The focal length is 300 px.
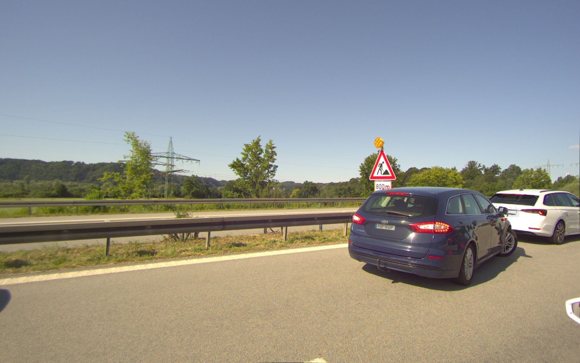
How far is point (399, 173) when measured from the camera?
41115mm

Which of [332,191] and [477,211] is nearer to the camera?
[477,211]

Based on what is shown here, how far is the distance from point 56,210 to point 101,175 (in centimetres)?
484

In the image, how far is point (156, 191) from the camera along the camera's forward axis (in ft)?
67.0

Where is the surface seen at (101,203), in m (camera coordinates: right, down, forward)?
(-12.23, 1.20, 19.02)

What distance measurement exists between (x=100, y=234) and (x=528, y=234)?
1144 cm

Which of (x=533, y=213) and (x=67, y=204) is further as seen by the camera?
(x=67, y=204)

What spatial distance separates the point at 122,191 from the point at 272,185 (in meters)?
11.2

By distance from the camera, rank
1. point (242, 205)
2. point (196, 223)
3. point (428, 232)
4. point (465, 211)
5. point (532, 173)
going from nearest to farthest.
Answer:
1. point (428, 232)
2. point (465, 211)
3. point (196, 223)
4. point (242, 205)
5. point (532, 173)

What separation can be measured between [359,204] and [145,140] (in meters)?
21.7

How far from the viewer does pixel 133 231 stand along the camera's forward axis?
5712mm

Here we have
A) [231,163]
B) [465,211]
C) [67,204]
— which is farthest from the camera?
[231,163]

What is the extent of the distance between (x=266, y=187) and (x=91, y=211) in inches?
504

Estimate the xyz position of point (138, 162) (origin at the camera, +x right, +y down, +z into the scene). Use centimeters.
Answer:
(-1108, -146, 2142)

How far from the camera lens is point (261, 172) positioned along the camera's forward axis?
2809 centimetres

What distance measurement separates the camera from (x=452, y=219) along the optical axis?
429cm

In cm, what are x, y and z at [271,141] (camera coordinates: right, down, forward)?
(-196, -387, 2827)

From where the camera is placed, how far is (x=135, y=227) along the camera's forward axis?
227 inches

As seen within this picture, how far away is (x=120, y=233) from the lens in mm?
5617

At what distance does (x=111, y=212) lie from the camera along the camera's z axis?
16.0 metres

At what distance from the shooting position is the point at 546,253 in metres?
6.69

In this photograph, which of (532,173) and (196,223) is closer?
(196,223)

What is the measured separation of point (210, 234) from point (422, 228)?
748 cm
